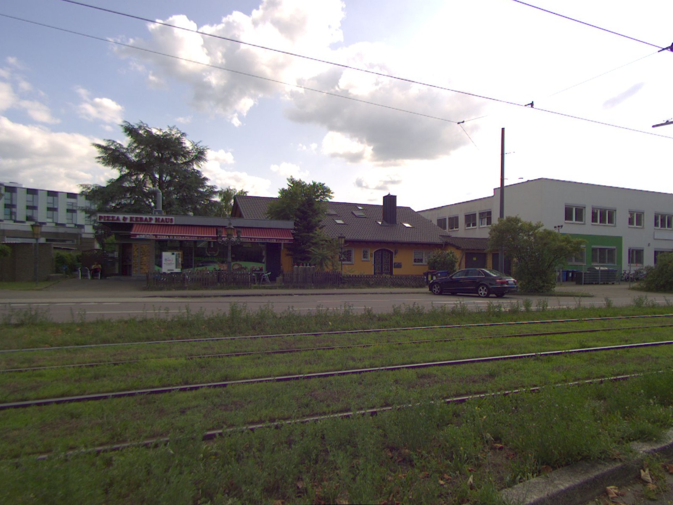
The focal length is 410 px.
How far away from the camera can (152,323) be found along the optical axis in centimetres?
867

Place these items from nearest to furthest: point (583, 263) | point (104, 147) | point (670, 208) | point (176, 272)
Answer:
point (176, 272), point (583, 263), point (670, 208), point (104, 147)

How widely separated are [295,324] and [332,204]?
32.4 metres

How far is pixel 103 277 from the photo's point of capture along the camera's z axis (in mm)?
25871

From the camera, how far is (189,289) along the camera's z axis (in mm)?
20975

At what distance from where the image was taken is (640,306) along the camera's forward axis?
1321 cm

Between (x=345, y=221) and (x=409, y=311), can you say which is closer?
(x=409, y=311)

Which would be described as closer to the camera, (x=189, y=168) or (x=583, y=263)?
(x=583, y=263)

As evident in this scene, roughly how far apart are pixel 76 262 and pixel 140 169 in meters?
27.5

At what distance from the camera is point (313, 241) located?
29061mm

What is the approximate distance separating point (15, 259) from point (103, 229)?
63.2 feet

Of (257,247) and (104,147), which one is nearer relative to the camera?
(257,247)

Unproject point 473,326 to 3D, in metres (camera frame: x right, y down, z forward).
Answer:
(3.20, 1.65, 9.57)

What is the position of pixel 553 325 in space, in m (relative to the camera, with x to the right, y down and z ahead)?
(5.19, 1.68, 9.74)

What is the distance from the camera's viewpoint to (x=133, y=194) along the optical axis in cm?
5011

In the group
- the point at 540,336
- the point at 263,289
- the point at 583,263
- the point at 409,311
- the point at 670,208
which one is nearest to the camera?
the point at 540,336

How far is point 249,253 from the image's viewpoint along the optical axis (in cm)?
3511

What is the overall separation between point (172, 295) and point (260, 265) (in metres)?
10.6

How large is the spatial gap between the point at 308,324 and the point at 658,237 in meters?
50.0

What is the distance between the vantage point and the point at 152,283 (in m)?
22.0

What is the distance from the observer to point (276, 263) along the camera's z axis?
29.1 metres

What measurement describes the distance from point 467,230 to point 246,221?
2904cm

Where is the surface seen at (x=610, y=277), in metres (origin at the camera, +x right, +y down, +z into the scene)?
(24.03, 2.12, 35.50)
